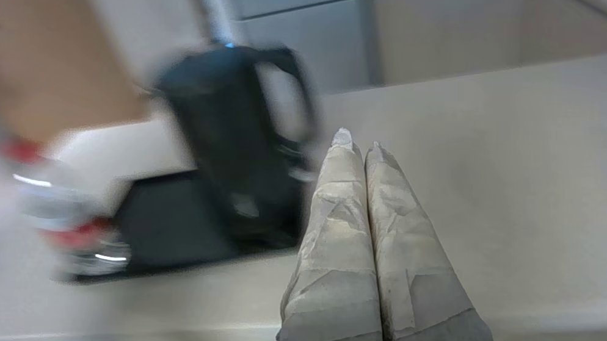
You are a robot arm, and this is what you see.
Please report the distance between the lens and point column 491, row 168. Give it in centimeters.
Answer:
59 cm from the camera.
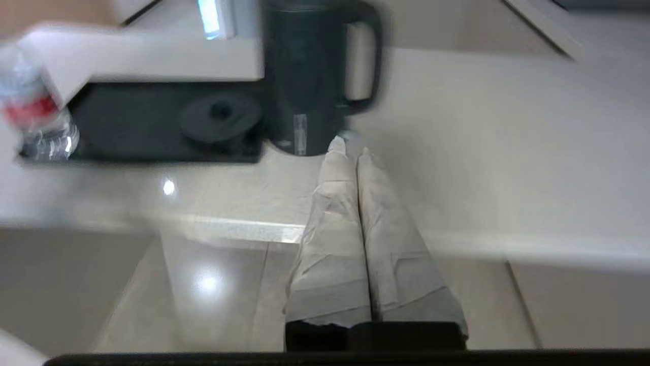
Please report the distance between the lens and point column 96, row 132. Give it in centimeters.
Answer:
52 cm from the camera.
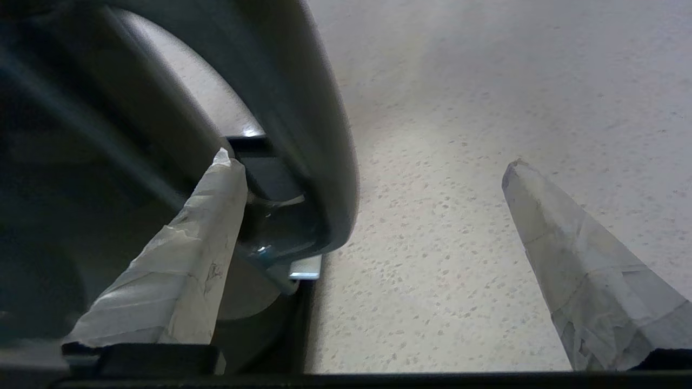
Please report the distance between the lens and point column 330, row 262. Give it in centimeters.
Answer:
25 cm from the camera.
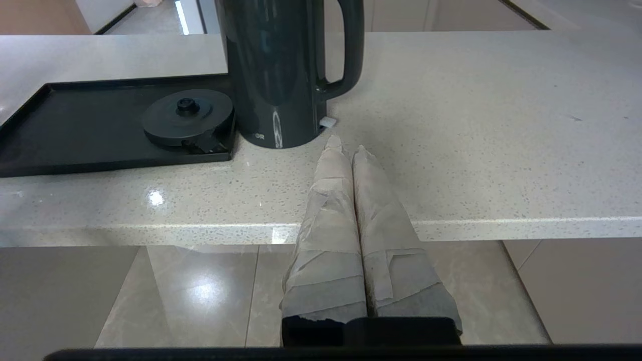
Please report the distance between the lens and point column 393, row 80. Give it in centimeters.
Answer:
61 cm from the camera.
